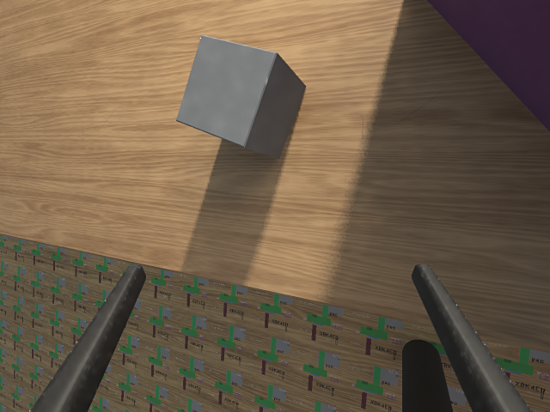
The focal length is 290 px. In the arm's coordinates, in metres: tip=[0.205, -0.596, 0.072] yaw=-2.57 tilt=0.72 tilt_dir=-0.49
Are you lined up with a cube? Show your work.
Cube: at (241, 95)
Spot straight below the gripper: (333, 238)
Gap right in the picture ~ -0.037 m
Gap up in the picture ~ 0.078 m
Picture right, in the arm's axes = (cos(yaw), sin(yaw)) = (cos(-2.57), sin(-2.57)) = (-0.841, -0.541)
Picture up, in the arm's axes = (-sin(yaw), cos(yaw)) = (0.541, -0.841)
Move = gap right * picture right + gap up * picture up = -0.037 * (-0.841, -0.541) + 0.078 * (0.541, -0.841) = (0.073, -0.046) m
New position = tip + move = (0.205, -0.596) + (0.073, -0.046) = (0.278, -0.642) m
Length of the move = sqrt(0.073**2 + (-0.046)**2) = 0.086 m
Lined up (within 0.02 m)? 0.086 >= 0.02, so no
